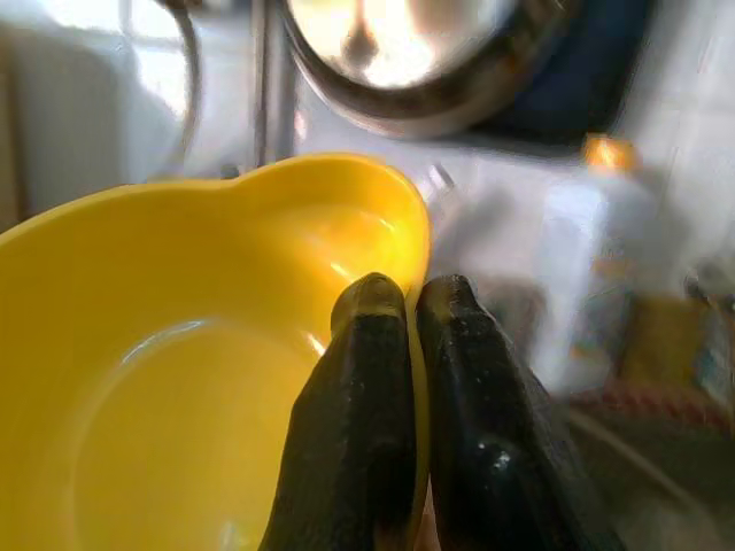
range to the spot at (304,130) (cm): 49.5
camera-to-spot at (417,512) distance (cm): 6.5
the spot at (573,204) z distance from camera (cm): 39.6
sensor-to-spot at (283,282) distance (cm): 14.2
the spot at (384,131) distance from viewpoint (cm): 46.1
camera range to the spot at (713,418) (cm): 42.7
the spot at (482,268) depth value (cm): 49.8
